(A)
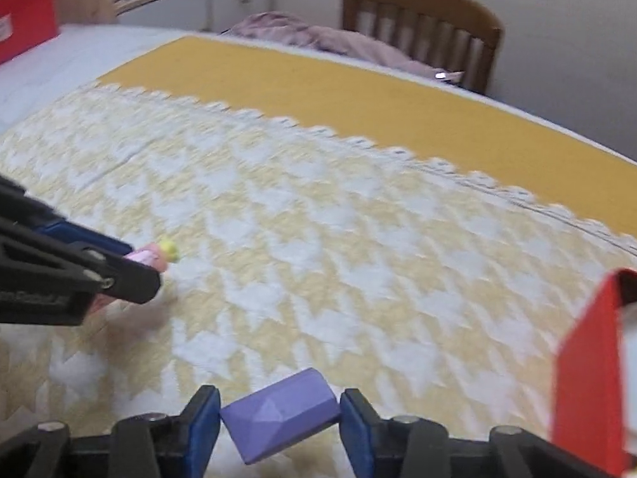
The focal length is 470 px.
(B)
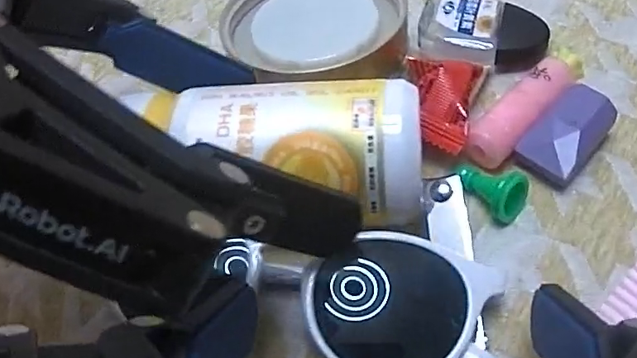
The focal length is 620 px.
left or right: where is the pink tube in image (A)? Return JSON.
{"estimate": "left"}
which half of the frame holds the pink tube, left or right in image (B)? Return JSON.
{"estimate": "right"}
